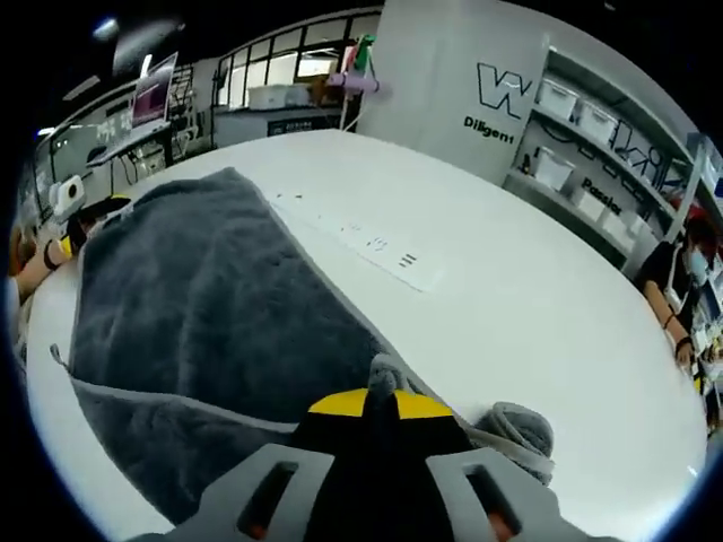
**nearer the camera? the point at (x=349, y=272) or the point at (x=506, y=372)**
The point at (x=506, y=372).

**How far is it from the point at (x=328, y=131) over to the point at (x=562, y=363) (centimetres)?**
101.5cm.

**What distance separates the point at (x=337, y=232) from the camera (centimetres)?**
28.6cm.

